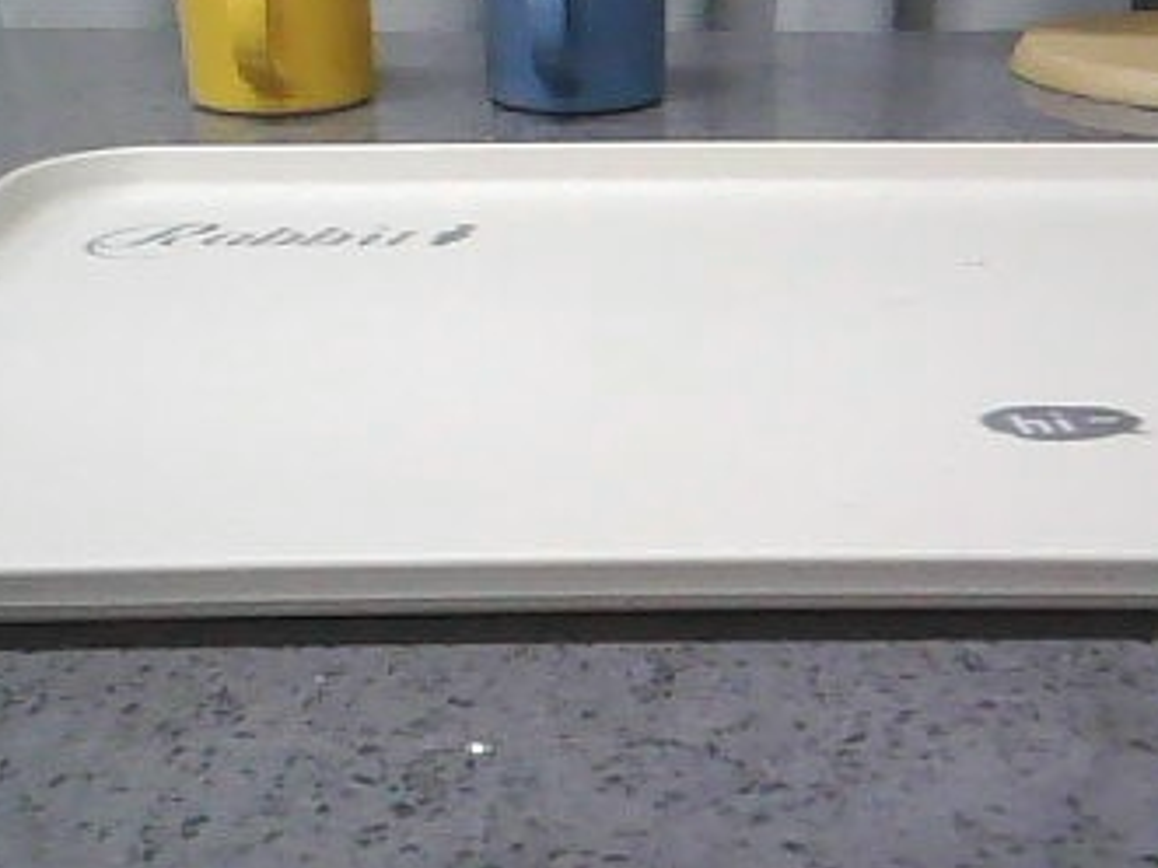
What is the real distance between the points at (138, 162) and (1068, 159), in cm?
27.3
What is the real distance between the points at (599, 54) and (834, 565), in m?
0.381
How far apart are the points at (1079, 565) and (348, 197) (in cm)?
30.2
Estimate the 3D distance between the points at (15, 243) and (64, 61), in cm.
36.2
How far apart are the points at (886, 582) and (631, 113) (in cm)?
38.8
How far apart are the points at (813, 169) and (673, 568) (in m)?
0.264
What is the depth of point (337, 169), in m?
0.505
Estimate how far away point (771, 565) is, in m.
0.267
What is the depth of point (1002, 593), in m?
0.269
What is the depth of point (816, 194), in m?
0.505
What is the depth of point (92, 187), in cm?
49.8
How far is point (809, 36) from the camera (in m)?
0.774
